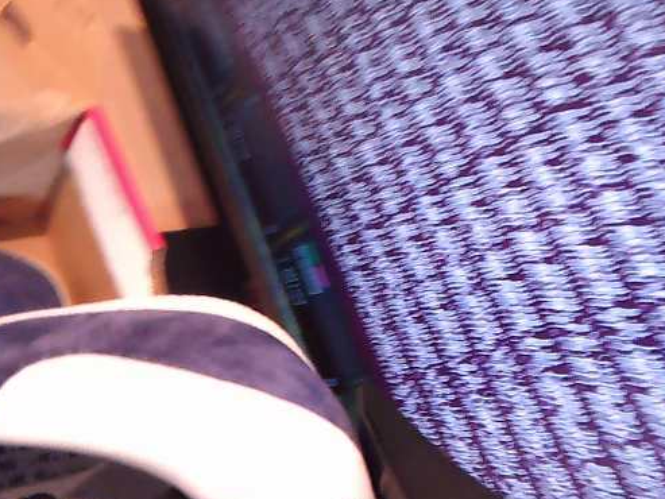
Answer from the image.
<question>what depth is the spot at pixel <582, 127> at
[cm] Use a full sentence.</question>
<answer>The spot at pixel <582, 127> is at a depth of 19.9 centimetres.</answer>
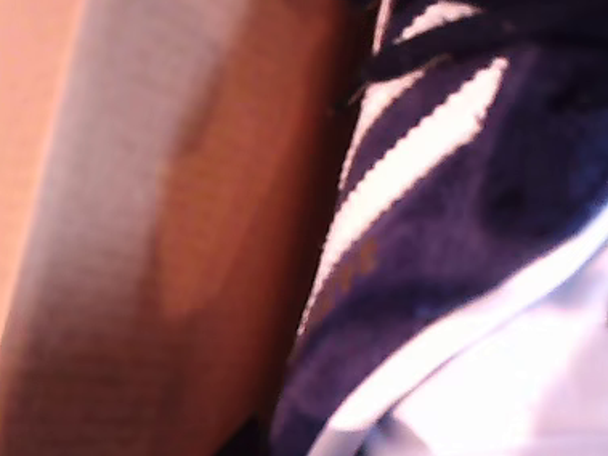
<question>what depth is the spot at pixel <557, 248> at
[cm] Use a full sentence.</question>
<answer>The spot at pixel <557, 248> is at a depth of 7.2 centimetres.</answer>
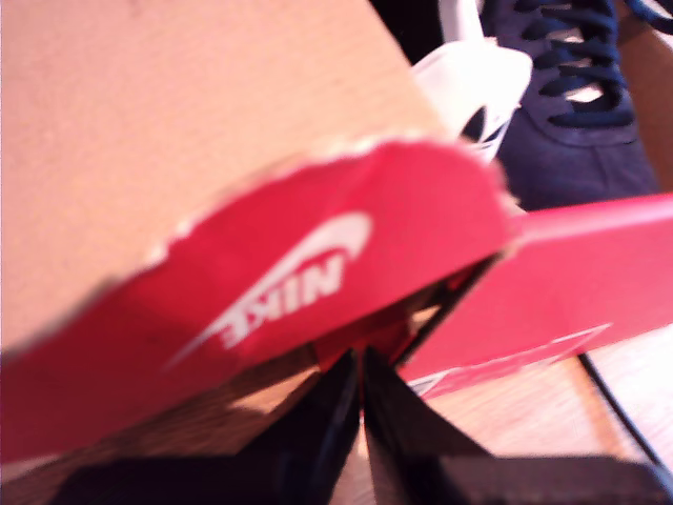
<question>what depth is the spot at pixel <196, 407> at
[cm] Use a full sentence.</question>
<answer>The spot at pixel <196, 407> is at a depth of 15.9 centimetres.</answer>
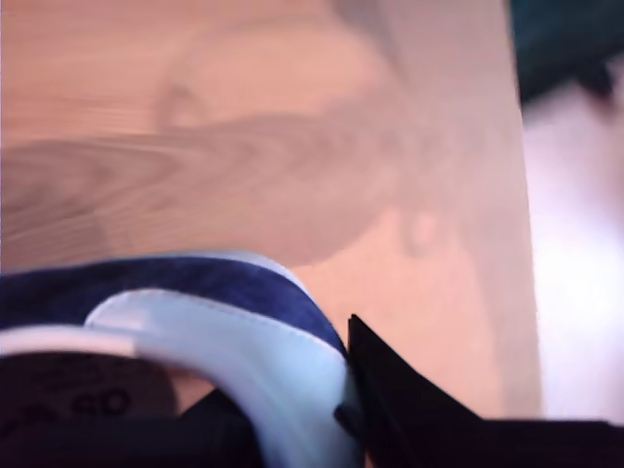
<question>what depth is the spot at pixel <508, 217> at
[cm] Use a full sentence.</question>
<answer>The spot at pixel <508, 217> is at a depth of 29.4 centimetres.</answer>
